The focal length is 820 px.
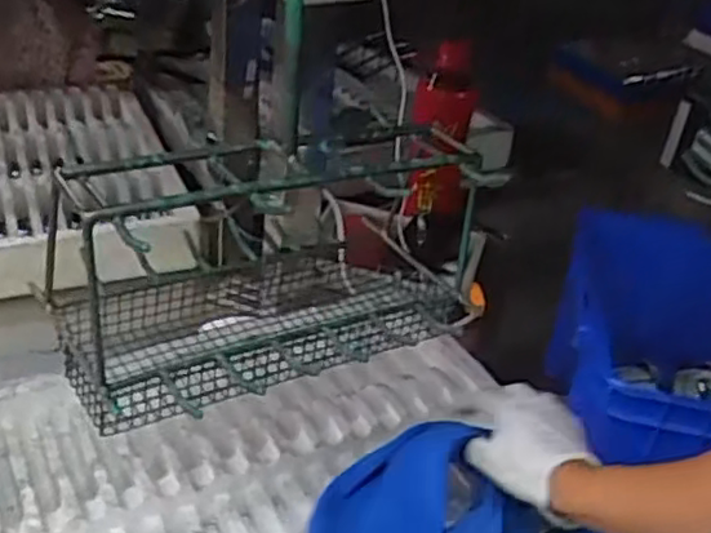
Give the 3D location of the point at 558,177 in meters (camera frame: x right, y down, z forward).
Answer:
(0.353, -0.157, 1.487)

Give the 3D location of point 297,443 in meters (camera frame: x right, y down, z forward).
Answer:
(-0.057, 0.172, 0.800)

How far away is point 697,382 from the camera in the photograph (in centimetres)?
106.8

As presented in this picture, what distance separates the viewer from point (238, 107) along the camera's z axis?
3.444 feet

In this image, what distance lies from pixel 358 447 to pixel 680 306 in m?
0.465

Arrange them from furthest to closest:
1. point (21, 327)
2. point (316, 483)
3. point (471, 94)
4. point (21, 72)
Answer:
point (21, 72) → point (471, 94) → point (21, 327) → point (316, 483)

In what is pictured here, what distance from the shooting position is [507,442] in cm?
66.0

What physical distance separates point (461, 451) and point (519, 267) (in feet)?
2.108

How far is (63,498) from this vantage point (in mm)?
712

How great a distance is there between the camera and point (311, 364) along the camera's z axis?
61.4 cm

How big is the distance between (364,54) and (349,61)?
39 millimetres

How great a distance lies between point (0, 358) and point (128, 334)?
53.9 cm

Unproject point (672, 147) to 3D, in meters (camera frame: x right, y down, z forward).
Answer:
(0.559, -0.211, 1.522)

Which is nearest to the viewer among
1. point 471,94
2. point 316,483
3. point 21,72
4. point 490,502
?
point 490,502

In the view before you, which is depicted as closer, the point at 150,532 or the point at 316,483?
the point at 150,532

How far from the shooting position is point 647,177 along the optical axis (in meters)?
1.531

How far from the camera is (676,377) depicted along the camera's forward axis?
107.5cm

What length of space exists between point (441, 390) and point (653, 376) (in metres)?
0.337

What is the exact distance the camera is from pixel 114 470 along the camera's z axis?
752 mm

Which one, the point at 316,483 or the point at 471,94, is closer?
the point at 316,483

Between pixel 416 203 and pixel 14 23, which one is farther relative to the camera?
pixel 14 23

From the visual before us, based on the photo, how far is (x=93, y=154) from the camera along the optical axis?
132.5 cm

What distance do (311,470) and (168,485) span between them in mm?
146
